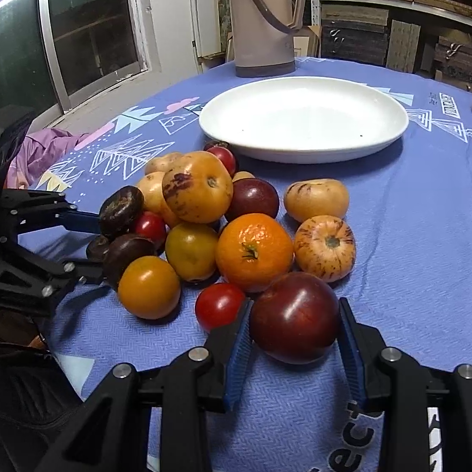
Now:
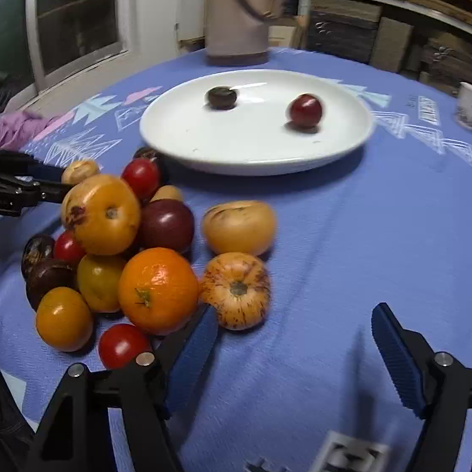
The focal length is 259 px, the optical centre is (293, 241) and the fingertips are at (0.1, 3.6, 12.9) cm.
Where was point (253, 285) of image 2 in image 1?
[344, 238]
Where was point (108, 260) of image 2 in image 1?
[200, 228]
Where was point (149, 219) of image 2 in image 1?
[238, 193]
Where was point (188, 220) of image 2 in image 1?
[273, 194]
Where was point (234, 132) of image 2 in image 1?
[290, 126]
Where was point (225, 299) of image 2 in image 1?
[323, 250]
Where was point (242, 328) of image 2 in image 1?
[335, 279]
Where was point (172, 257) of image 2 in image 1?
[271, 219]
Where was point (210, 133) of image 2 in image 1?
[270, 127]
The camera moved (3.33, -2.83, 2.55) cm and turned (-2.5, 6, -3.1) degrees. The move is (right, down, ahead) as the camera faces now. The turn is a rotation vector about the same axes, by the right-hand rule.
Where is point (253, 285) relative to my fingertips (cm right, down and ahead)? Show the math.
Match in image 1: (344, 238)
Lens distortion: small
Corrected for the turn = (344, 238) rotated by (2.5, -6, 3.1) degrees = (317, 229)
Shift in x = 317 − 253 = 64 px
Pixels from centre = 317 − 293 = 24 px
Depth = (focal length × move right − pixels from centre × move ahead) ÷ shift = (259 × 3.33 − 24 × 2.55) ÷ 64 = (862.47 − 61.2) ÷ 64 = 801.27 ÷ 64 = 12.5 cm
Right of the camera = (x − centre x) × depth ÷ focal length = (253 − 293) × 12.5 ÷ 259 = -1.9 cm
Down from the camera = (y − centre y) × depth ÷ focal length = (285 − 241) × 12.5 ÷ 259 = 2.1 cm
Offset = (right, down, depth) − fingertips = (-1.9, 2.1, 12.5) − (0.1, 3.6, 12.9) = (-2.0, -1.5, -0.4) cm
If I closed now, would that point be between the fingertips? maybe
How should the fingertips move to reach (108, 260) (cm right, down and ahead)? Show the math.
Match in image 1: (200, 228)
Lens distortion: too large to triangulate
Depth by eye ≈ 11.7 cm
Right of the camera ≈ -10.3 cm
Down from the camera ≈ 1.0 cm
Offset = (right, down, depth) − fingertips = (-10.3, 1.0, 11.7) − (0.1, 3.6, 12.9) = (-10.4, -2.6, -1.2) cm
If I closed now, would that point be between the fingertips? no
